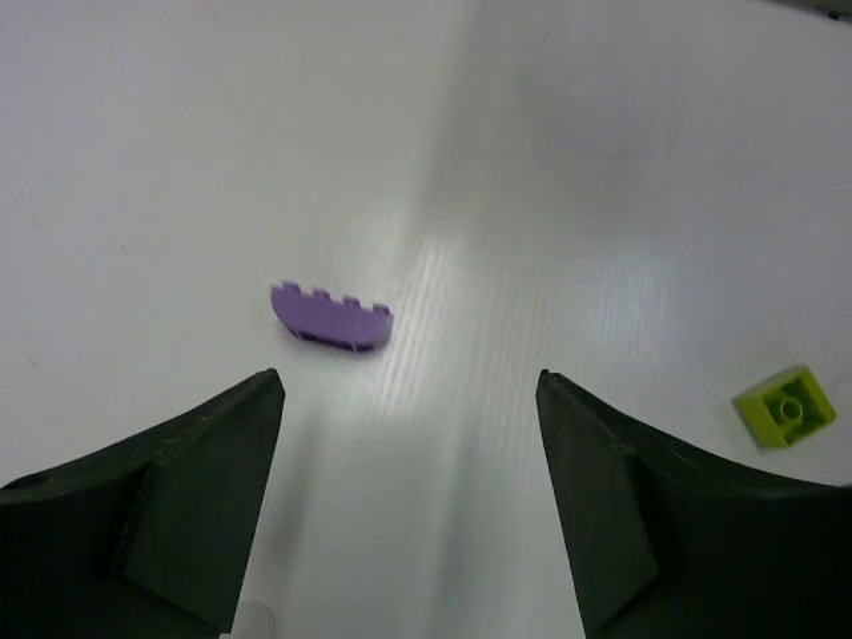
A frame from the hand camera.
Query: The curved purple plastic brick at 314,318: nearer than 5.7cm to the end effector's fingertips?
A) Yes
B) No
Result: B
